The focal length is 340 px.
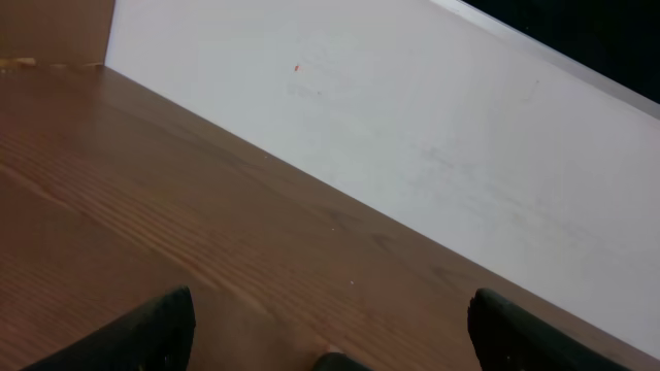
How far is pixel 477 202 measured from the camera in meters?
0.59

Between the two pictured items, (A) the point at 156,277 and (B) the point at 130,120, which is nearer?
(A) the point at 156,277

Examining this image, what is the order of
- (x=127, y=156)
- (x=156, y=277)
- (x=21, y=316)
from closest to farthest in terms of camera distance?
(x=21, y=316) < (x=156, y=277) < (x=127, y=156)

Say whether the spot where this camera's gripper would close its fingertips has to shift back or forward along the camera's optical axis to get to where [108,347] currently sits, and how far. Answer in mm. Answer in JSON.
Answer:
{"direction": "back", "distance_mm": 34}

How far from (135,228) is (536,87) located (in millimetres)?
579

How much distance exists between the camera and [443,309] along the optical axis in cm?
45.9

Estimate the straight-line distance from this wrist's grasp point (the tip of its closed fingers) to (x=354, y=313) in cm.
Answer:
30.1

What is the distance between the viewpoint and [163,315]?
78 mm

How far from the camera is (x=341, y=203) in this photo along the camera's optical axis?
0.59 meters

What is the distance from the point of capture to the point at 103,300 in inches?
10.20

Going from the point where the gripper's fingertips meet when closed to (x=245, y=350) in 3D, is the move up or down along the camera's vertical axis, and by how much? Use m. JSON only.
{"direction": "down", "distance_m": 0.104}

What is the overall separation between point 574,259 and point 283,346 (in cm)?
56.7

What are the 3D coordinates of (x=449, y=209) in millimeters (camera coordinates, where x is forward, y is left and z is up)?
(607, -212, -42)

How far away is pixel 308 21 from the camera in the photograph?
0.54 meters

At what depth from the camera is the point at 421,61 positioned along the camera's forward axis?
1.740ft

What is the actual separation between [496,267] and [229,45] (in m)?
0.63

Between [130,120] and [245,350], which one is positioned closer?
[245,350]

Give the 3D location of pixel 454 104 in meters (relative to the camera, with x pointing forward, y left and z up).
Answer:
(0.544, -0.198, 0.133)

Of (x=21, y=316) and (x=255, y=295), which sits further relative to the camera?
(x=255, y=295)

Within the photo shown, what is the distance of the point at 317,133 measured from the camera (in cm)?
60.2

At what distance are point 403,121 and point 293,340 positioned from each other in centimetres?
39.5

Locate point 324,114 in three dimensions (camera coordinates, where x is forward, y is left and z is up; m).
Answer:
(0.588, 0.014, 0.125)

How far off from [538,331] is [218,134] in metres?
0.60

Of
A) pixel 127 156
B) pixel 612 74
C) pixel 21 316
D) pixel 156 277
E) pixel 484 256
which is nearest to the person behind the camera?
pixel 21 316

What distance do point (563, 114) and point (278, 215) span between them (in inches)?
18.36

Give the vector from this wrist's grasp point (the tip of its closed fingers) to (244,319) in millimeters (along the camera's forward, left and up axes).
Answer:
(208, 78, -88)

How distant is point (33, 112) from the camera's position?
1.371ft
